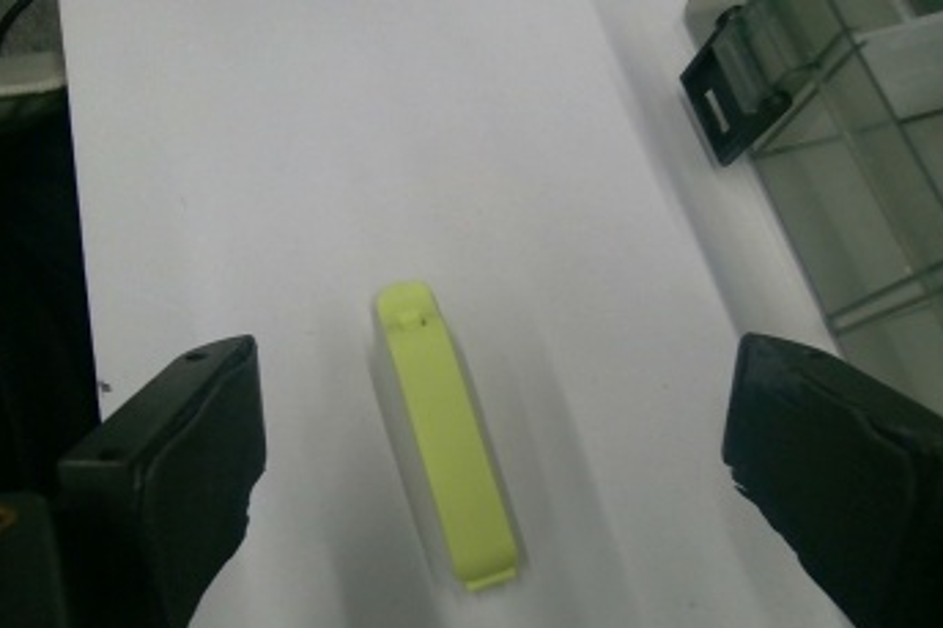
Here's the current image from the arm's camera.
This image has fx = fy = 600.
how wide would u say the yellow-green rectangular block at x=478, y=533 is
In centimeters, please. 1.3
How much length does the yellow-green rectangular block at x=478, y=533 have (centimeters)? 6.6
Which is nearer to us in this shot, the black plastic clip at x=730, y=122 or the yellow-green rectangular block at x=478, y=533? yellow-green rectangular block
